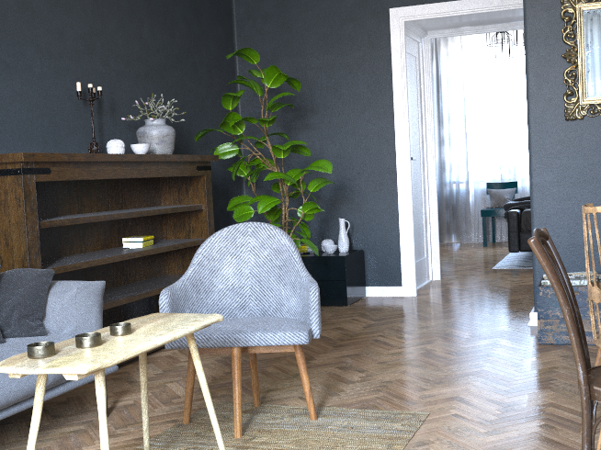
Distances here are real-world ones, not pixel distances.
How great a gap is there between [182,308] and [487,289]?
3774 millimetres

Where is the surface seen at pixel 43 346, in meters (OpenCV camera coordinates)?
(-0.69, 0.33, 2.23)

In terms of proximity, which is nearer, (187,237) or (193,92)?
(187,237)

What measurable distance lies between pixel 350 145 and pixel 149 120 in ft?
6.43

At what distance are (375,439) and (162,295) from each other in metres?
1.02

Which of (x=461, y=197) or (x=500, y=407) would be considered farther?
(x=461, y=197)

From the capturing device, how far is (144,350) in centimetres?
232

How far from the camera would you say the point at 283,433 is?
3176mm

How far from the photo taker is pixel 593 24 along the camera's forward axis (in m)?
4.76

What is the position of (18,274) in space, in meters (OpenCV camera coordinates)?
(-1.16, 0.20, 3.43)

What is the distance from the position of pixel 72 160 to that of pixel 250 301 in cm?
125

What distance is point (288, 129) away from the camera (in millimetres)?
6769

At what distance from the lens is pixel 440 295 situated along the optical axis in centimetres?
644

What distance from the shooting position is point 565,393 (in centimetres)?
349

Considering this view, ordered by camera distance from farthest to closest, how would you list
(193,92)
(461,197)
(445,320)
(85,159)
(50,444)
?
1. (461,197)
2. (193,92)
3. (445,320)
4. (85,159)
5. (50,444)

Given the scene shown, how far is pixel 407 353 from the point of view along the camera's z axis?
14.6 ft

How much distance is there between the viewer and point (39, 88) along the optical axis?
4600 mm

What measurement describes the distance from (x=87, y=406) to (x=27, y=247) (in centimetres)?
78

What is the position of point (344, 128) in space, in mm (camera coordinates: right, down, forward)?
(355, -786, 6589)

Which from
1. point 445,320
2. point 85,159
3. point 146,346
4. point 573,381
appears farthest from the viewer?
point 445,320

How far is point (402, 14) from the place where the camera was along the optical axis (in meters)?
6.31

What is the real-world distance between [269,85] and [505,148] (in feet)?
18.9

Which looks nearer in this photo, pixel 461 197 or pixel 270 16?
pixel 270 16
